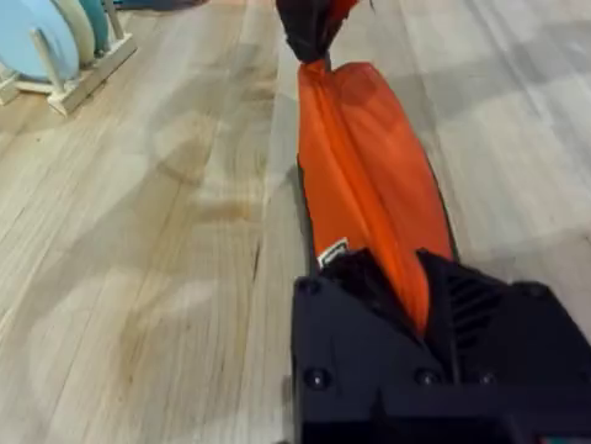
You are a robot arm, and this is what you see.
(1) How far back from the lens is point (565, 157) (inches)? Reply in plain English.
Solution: Its depth is about 13.6 inches.
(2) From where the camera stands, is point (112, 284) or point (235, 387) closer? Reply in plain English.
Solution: Point (235, 387) is closest.
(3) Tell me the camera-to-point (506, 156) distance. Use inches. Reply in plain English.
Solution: Maybe 13.6 inches.
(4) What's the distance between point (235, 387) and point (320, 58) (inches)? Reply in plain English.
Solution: Best guess: 7.3 inches.
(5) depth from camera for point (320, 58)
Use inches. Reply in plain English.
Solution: About 10.1 inches from the camera.
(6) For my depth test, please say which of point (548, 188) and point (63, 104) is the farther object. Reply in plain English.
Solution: It would be point (63, 104).
